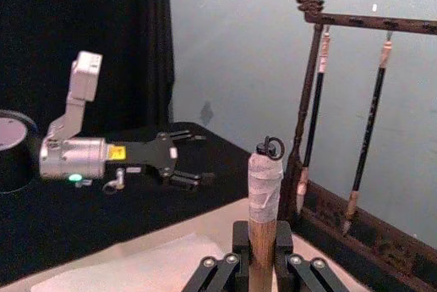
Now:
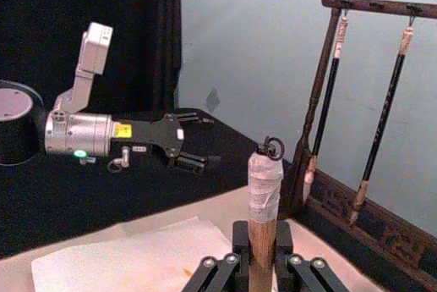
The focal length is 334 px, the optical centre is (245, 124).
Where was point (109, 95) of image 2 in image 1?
[102, 113]
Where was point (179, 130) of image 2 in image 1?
[172, 149]
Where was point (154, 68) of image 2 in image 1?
[146, 84]
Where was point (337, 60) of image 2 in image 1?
[322, 74]
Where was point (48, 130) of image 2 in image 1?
[43, 157]
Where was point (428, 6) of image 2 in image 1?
[404, 21]
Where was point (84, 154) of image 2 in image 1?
[79, 178]
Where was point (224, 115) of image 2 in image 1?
[218, 128]
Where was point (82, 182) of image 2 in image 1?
[78, 203]
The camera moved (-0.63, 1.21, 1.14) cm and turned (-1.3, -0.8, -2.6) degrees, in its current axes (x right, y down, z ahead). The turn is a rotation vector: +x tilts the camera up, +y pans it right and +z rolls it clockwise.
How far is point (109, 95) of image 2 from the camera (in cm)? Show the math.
In image 1: (102, 113)
Lens distortion: small
Corrected for the turn = (102, 113) rotated by (1.3, 0.8, 2.6) degrees = (108, 99)
Parallax in y = 99 − 95 = 4 px, too small to triangulate
Estimated depth ≈ 104.7 cm
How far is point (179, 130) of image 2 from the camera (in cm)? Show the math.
In image 1: (172, 149)
Lens distortion: small
Corrected for the turn = (172, 149) rotated by (1.3, 0.8, 2.6) degrees = (176, 138)
Parallax in y = 138 − 130 = 8 px, too small to triangulate
Estimated depth ≈ 48.1 cm
